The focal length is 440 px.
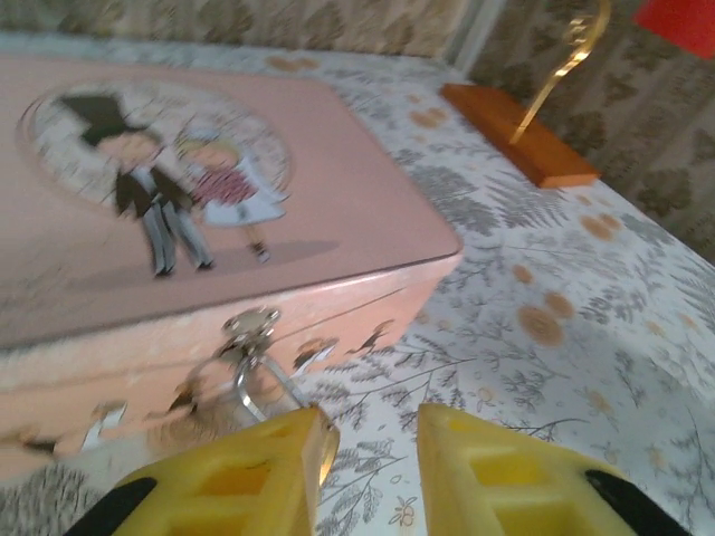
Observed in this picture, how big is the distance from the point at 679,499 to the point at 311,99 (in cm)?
34.6

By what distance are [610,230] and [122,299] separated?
51.7 centimetres

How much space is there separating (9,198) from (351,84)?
1.484 feet

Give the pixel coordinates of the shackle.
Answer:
[248,374]

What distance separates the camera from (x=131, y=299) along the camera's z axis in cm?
14.3

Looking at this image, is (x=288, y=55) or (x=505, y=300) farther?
(x=288, y=55)

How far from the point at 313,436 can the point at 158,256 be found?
0.11m

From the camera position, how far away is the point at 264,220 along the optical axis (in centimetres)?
19.1

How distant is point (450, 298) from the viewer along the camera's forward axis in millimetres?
327

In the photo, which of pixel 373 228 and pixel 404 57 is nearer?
pixel 373 228

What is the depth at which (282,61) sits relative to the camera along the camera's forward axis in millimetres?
516

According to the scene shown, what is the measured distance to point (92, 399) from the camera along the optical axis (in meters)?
0.15

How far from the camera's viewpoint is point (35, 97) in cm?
19.4

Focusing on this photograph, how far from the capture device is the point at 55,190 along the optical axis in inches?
6.43

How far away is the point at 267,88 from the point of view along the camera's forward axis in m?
0.27

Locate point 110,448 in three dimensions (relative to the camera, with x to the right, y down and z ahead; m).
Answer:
(-0.109, 0.078, 0.187)

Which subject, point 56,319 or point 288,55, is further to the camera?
point 288,55

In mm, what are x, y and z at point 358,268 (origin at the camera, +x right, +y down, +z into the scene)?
(-1, 0, 190)
